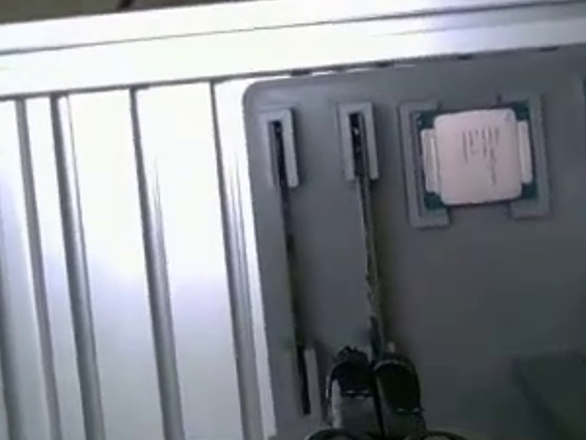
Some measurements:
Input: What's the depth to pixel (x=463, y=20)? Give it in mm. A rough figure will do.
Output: 361 mm
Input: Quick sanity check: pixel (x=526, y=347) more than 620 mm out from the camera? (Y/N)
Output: N
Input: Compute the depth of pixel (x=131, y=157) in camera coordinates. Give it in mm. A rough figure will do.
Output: 376 mm
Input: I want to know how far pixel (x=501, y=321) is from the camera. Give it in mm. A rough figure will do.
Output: 369 mm
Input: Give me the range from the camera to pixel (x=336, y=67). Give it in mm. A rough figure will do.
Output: 364 mm
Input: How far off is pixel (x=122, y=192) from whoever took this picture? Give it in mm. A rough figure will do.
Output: 379 mm
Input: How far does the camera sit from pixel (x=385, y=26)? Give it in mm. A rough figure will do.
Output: 363 mm
